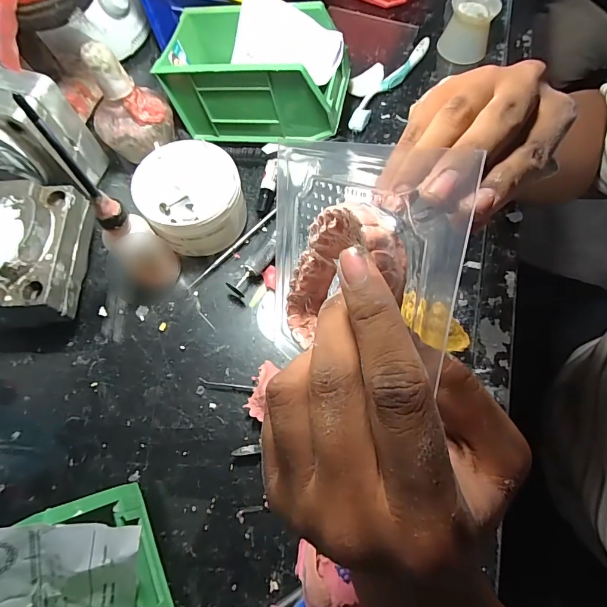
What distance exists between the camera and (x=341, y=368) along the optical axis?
0.437 feet

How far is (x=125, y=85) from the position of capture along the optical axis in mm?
354

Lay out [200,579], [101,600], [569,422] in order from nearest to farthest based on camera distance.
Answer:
1. [101,600]
2. [200,579]
3. [569,422]

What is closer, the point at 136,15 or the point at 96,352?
the point at 96,352

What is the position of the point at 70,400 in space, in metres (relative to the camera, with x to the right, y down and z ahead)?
(-0.196, 0.082, 0.340)

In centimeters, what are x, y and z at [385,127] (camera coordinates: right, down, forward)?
(9.6, -20.4, 43.7)

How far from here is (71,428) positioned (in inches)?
13.05

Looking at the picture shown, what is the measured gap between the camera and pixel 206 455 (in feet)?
1.044

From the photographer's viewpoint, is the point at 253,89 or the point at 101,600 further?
the point at 253,89

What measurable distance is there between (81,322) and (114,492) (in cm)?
16.2

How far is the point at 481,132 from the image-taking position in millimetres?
165

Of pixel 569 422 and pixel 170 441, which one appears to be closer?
pixel 170 441

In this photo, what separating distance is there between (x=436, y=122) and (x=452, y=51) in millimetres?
379

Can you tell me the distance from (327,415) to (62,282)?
0.944 ft

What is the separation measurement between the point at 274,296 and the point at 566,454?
318mm

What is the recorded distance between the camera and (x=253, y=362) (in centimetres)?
34.5

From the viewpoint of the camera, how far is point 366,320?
0.129 metres

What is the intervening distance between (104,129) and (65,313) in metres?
0.186

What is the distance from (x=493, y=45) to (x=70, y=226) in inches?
21.22

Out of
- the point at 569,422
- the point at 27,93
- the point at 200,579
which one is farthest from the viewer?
the point at 569,422

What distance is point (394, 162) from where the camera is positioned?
0.696 feet

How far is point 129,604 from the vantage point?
0.253 meters

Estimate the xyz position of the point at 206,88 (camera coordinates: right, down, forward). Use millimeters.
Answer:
(-93, -208, 370)
